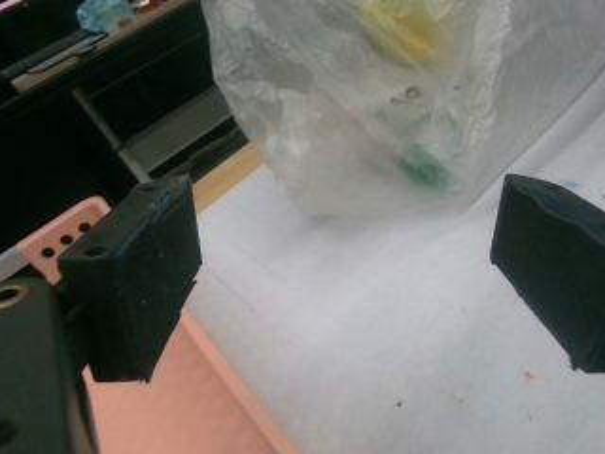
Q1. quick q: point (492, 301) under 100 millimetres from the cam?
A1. no

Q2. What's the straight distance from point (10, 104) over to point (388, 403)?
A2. ~98.5 centimetres

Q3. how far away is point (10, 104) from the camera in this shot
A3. Roughly 87.1 centimetres.

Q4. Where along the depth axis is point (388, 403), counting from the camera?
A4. About 20.4 centimetres from the camera.

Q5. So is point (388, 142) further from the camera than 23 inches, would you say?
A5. no

